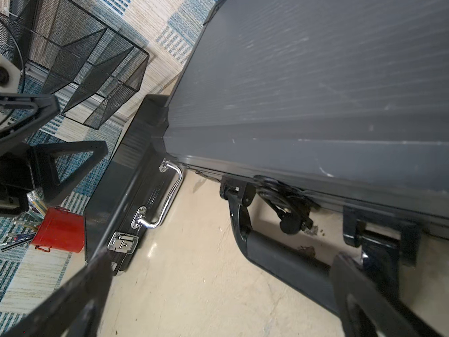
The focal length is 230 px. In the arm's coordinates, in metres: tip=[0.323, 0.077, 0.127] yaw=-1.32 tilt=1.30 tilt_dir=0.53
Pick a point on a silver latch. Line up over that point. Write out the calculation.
Silver latch: at (122, 243)
Where the gripper would land: (236, 270)
Error right in the image: about -0.307 m
Error up in the image: about 0.096 m
Image right, in the arm's axes = (cos(yaw), sin(yaw)) = (cos(-1.32), sin(-1.32)) = (0.248, -0.969)
Image up, in the arm's axes = (-sin(yaw), cos(yaw)) = (0.969, 0.248)
Move = error right * image right + error up * image up = -0.307 * (0.248, -0.969) + 0.096 * (0.969, 0.248) = (0.017, 0.321) m
Goal = tip + move = (0.323, 0.077) + (0.017, 0.321) = (0.340, 0.398) m
Length of the move = sqrt(0.017^2 + 0.321^2) = 0.321 m
Lined up already (within 0.02 m)? 0.321 >= 0.02, so no
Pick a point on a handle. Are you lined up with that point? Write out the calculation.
Handle: at (164, 211)
Where the gripper would land: (236, 270)
Error right in the image: about -0.241 m
Error up in the image: about 0.135 m
Image right, in the arm's axes = (cos(yaw), sin(yaw)) = (cos(-1.32), sin(-1.32)) = (0.248, -0.969)
Image up, in the arm's axes = (-sin(yaw), cos(yaw)) = (0.969, 0.248)
Move = error right * image right + error up * image up = -0.241 * (0.248, -0.969) + 0.135 * (0.969, 0.248) = (0.071, 0.267) m
Goal = tip + move = (0.323, 0.077) + (0.071, 0.267) = (0.394, 0.344) m
Length of the move = sqrt(0.071^2 + 0.267^2) = 0.276 m
Lined up (within 0.02 m)? 0.276 >= 0.02, so no
